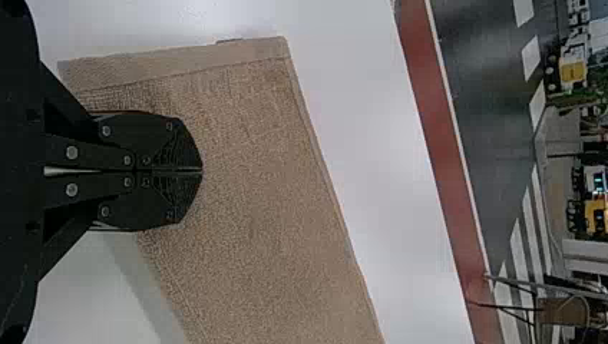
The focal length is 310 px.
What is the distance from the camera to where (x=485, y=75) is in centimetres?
373.8

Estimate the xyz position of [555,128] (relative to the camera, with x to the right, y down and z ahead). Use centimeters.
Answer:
(586.0, -99.2, 716.0)

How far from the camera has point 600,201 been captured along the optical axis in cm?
730.6

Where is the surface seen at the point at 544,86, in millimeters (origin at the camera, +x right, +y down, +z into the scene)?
(5550, -1947, 7106)

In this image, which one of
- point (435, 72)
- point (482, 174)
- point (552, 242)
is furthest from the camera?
point (552, 242)

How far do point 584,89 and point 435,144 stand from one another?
694.0cm

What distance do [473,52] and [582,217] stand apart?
669.2 centimetres

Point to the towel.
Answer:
[266,187]

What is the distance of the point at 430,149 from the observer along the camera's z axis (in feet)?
8.044

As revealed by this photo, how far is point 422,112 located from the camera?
7.794ft

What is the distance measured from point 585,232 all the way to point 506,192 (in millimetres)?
5143

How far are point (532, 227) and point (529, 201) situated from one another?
42.9 centimetres

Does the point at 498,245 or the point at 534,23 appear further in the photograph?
the point at 534,23

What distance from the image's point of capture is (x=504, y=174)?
160.63 inches

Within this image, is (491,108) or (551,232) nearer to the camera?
(491,108)

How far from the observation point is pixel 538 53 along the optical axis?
677.0 cm

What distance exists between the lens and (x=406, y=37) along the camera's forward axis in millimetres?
2262

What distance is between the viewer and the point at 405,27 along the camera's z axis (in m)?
2.246
